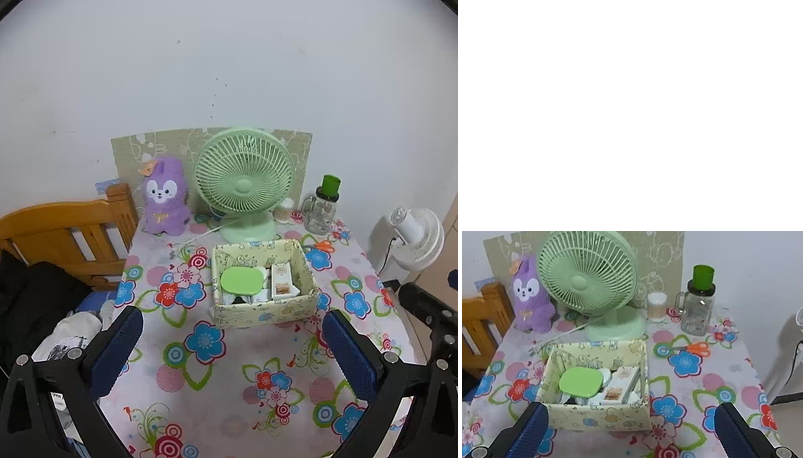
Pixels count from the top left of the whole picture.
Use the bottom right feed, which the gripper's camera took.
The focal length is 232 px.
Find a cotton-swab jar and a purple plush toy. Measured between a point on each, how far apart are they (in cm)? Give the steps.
Cotton-swab jar: at (657, 307), depth ≈ 63.7 cm
Purple plush toy: at (531, 295), depth ≈ 59.6 cm
Gap in the image plane ≈ 35.2 cm
Depth gap = 63.7 - 59.6 = 4.1 cm
Distance = √(gap in the image plane² + depth gap²) = √(35.2² + 4.1²) = 35.4 cm
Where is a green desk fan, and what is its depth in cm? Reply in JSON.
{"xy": [591, 277], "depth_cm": 42.0}
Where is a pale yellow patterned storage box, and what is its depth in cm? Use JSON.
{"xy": [595, 417], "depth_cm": 37.9}
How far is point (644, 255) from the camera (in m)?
0.618
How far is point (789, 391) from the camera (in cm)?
116.1
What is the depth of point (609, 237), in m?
0.382
